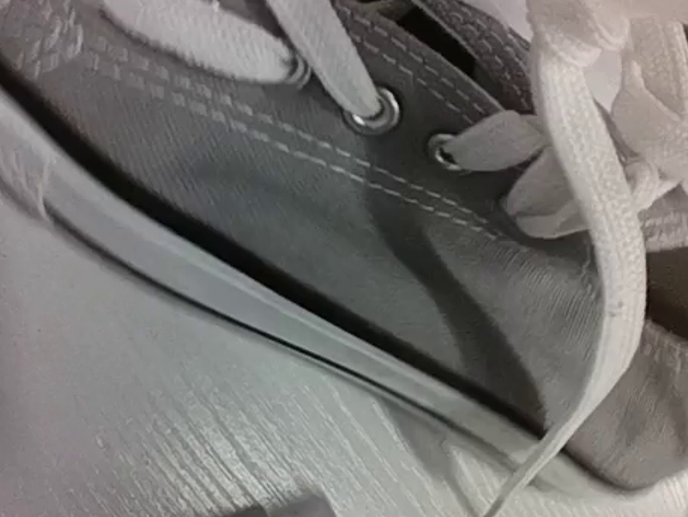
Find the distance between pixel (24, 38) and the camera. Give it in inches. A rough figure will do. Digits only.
3

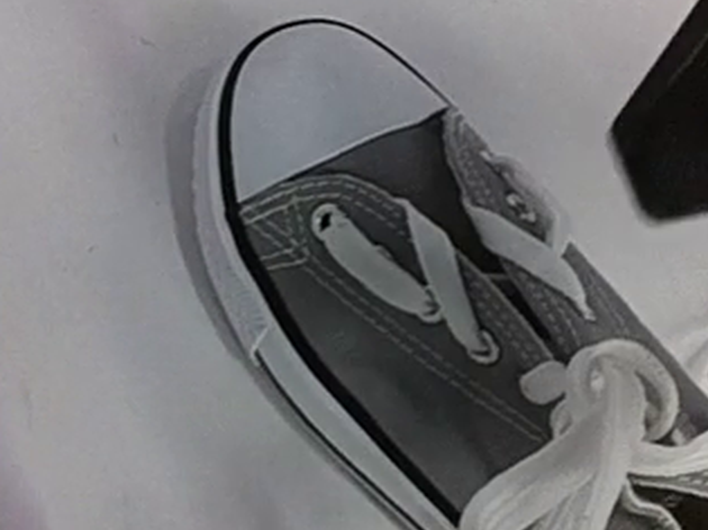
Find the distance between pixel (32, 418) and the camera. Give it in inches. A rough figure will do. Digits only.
7

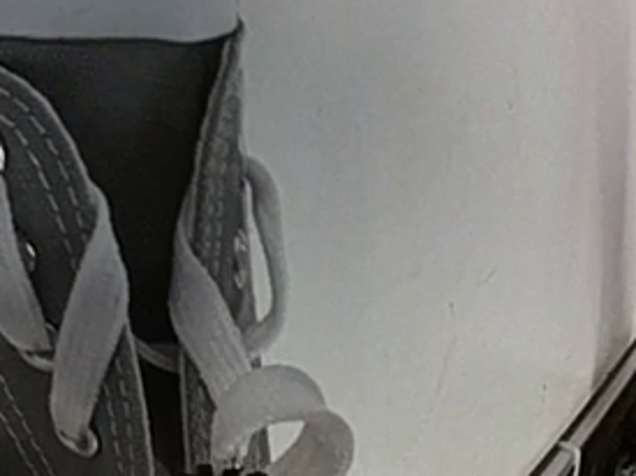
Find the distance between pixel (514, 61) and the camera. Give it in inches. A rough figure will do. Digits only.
13

